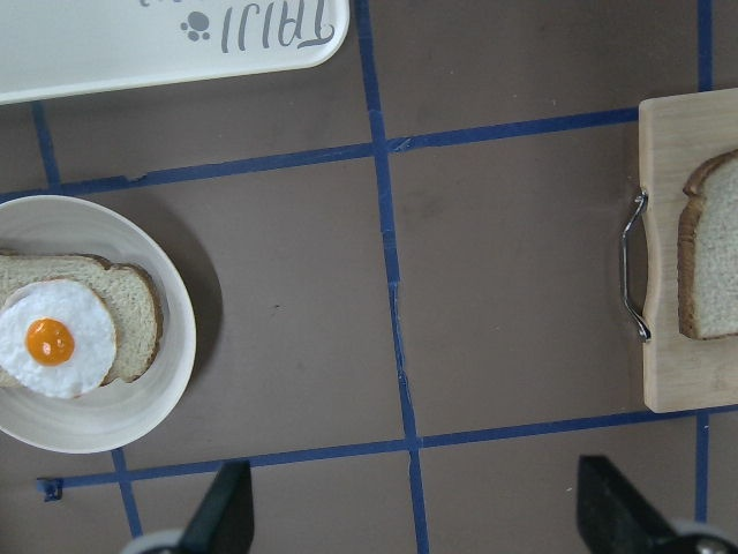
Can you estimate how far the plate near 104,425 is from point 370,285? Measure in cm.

approximately 24.0 centimeters

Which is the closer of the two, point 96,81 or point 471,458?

point 96,81

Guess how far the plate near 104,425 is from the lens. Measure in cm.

approximately 42.7 centimeters

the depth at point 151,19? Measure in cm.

approximately 37.5 centimeters

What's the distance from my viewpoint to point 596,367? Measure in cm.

approximately 42.6 centimeters

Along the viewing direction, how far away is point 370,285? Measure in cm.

approximately 41.5 centimeters

